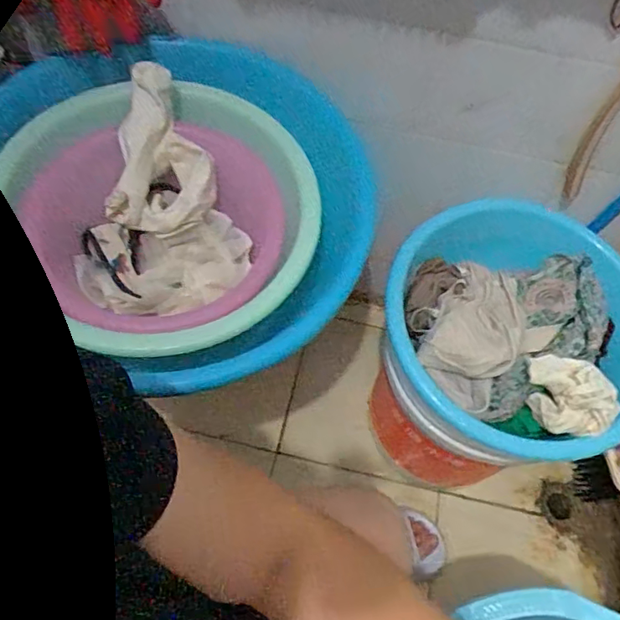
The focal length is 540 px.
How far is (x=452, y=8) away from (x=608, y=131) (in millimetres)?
267

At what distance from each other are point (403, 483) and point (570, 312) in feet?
1.529

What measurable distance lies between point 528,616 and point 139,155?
658 mm

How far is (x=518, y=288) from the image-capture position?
2.189ft

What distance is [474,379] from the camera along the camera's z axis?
64.0cm

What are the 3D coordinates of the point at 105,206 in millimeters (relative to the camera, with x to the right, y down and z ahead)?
(-255, -129, 678)

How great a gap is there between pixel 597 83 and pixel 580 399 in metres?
0.376

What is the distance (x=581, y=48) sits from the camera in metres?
0.617

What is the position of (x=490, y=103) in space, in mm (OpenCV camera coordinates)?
(238, -273, 716)

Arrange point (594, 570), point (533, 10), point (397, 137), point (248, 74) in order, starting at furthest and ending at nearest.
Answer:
point (594, 570), point (397, 137), point (248, 74), point (533, 10)

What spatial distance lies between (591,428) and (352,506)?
0.962 feet

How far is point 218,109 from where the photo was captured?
26.40 inches

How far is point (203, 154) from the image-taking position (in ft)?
2.163

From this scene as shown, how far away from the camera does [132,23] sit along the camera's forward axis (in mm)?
643

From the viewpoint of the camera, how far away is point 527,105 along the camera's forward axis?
71.1 centimetres

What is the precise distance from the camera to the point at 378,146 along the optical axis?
0.813m

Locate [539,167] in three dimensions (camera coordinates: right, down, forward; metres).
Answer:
(0.330, -0.205, 0.779)

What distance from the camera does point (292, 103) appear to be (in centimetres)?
67.8

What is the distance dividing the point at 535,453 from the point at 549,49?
465mm

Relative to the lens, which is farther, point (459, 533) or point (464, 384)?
point (459, 533)

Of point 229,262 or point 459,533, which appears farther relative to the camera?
point 459,533

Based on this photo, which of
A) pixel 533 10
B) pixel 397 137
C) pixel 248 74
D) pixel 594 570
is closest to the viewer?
pixel 533 10
